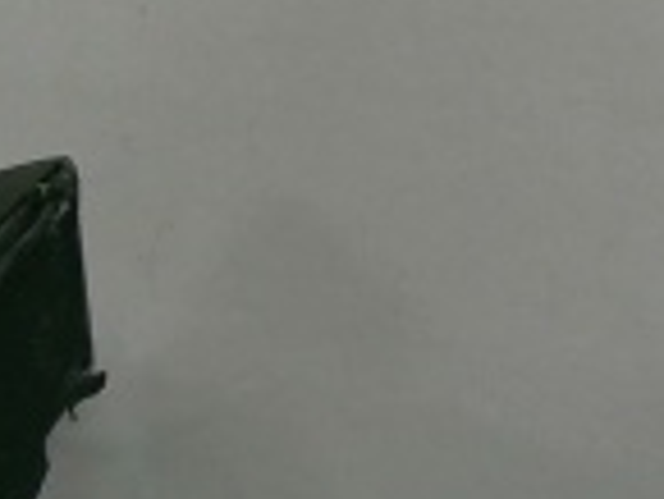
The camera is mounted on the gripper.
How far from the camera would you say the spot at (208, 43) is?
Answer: 14.4 cm.
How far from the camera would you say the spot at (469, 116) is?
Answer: 13.6 cm.
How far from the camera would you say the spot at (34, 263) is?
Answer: 8.3 cm.
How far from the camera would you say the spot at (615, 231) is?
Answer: 12.7 cm.
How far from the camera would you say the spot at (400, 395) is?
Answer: 12.0 cm.
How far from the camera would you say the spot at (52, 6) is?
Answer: 14.9 cm.
